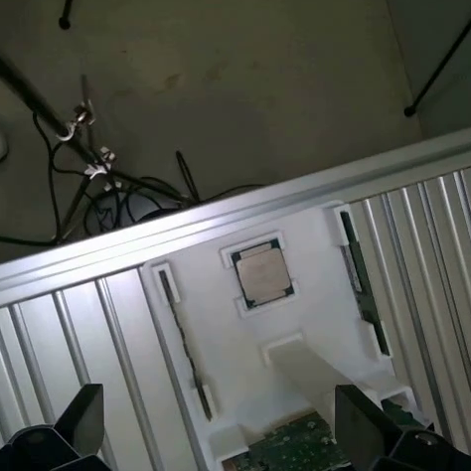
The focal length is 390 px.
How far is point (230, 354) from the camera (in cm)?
35.3
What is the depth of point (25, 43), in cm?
117.1
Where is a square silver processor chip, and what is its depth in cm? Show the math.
Pixel: (261, 267)
Opposite edges: (254, 246), (271, 300)
Size in pixels = sqrt((271 - 254)**2 + (300 - 246)**2) = 57 px
Actual size ~ 5.0 cm
Distance = focal length * actual size / size in pixels = 390 * 5.0 / 57 = 34.2 cm
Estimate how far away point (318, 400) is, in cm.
24.0
